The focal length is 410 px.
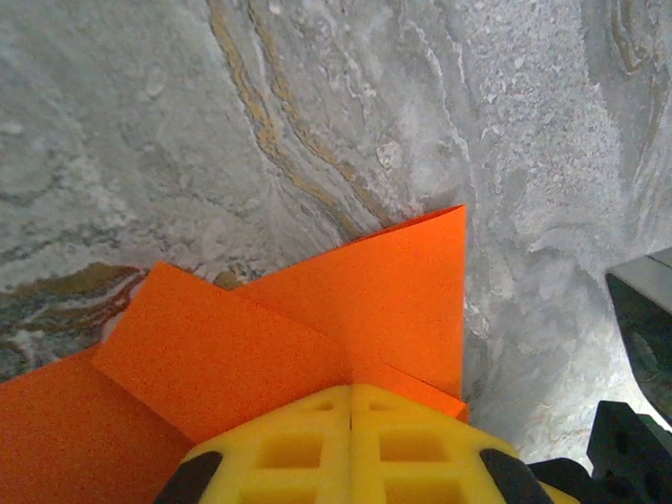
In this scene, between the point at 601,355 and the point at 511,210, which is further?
the point at 601,355

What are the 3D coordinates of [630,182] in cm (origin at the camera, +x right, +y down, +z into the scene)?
(12.0, -2.9, 16.9)

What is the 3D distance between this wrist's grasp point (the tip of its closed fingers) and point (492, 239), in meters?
0.061

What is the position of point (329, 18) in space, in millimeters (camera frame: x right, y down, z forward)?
(-2, -39, 69)

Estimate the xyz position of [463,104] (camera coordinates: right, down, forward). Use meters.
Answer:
(0.028, -0.034, 0.094)

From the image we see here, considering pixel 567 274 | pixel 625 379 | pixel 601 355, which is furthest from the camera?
pixel 625 379

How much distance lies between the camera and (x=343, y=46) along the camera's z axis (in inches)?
2.83

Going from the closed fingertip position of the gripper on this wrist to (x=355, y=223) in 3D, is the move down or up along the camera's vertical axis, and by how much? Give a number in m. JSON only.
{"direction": "up", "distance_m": 0.041}

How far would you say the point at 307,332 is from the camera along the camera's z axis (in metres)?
0.080

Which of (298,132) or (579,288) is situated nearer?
(298,132)

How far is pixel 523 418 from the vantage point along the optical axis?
0.524ft

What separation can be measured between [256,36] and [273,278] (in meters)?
0.039

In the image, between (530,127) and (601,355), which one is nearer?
(530,127)

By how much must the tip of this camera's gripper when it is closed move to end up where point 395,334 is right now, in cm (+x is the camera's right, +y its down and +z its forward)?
(1.1, -1.6, 0.4)

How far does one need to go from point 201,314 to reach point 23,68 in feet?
0.128

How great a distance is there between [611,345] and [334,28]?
21.1 centimetres

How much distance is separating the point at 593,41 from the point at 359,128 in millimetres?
95

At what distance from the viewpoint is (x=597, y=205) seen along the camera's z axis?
0.506 feet

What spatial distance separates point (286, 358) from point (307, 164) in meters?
0.036

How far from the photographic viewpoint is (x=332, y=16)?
0.226 feet

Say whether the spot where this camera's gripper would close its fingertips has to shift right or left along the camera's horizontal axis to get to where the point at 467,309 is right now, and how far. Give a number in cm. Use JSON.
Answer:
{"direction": "right", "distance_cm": 3.4}

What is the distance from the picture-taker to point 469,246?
0.358ft

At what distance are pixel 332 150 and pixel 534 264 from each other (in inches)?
3.57

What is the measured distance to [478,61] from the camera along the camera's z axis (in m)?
0.094

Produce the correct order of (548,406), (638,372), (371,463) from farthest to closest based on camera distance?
(548,406) > (638,372) > (371,463)

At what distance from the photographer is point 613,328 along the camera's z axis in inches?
7.91

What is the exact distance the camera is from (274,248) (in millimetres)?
73
